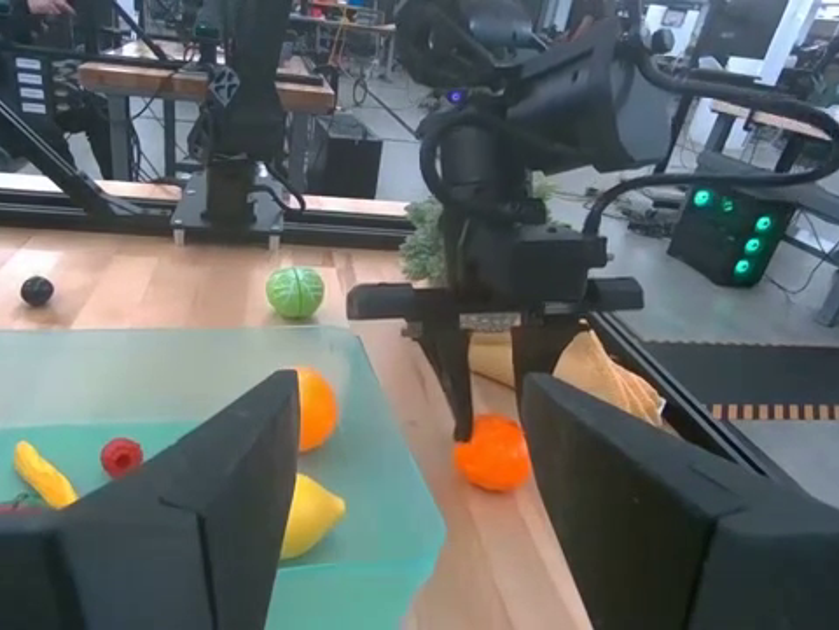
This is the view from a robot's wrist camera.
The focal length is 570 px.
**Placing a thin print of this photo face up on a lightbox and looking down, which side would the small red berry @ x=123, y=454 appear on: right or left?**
Left.

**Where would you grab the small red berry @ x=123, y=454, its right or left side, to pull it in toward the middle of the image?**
Right.

